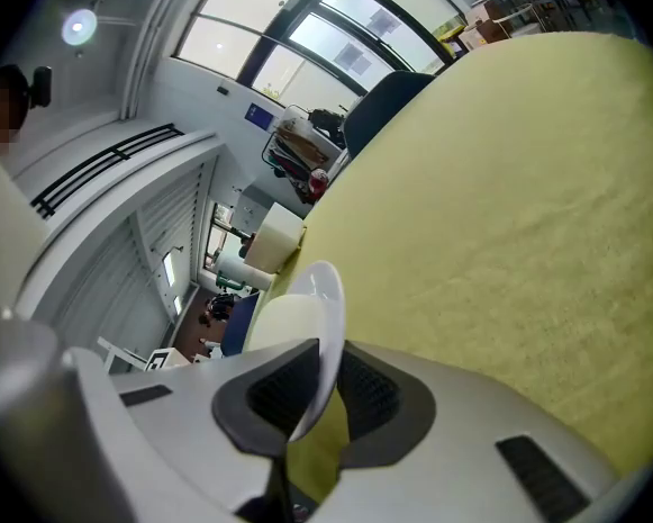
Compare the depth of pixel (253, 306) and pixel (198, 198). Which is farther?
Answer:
pixel (198, 198)
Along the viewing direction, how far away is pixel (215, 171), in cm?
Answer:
292
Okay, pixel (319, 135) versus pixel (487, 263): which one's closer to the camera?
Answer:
pixel (487, 263)
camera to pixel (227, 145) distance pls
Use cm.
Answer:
256
